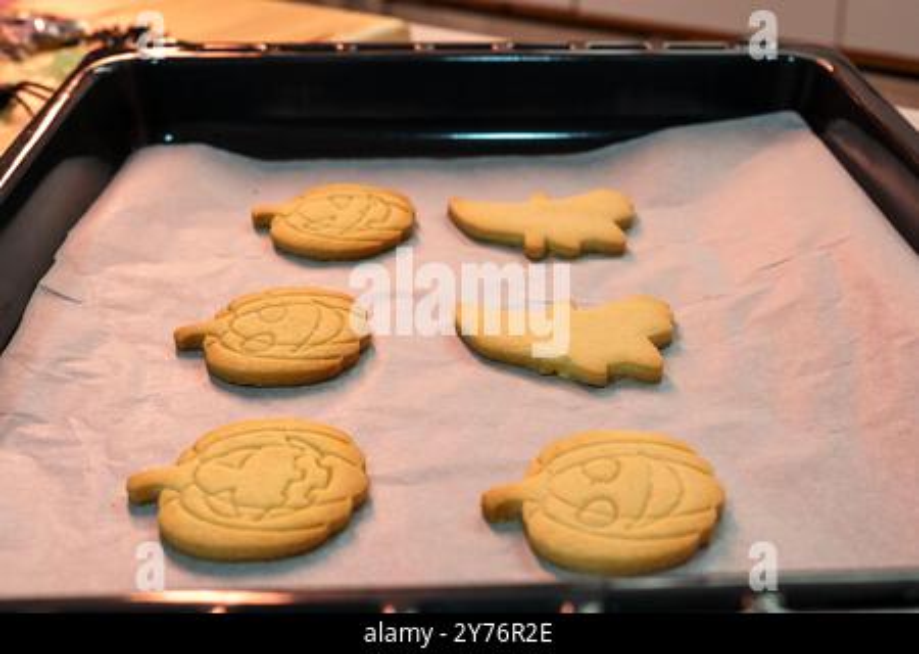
Of the pale yellow cookie seen at x=613, y=501 and the spot at x=540, y=70, which lies nearer to the camera?
Answer:
pale yellow cookie seen at x=613, y=501
Which is closer to where the photo was taken from, the spot at x=850, y=82 or the spot at x=354, y=550?
Answer:
spot at x=354, y=550
Depth to the spot at x=72, y=364, please. Give it in meters. Digits only.
Answer:
0.634
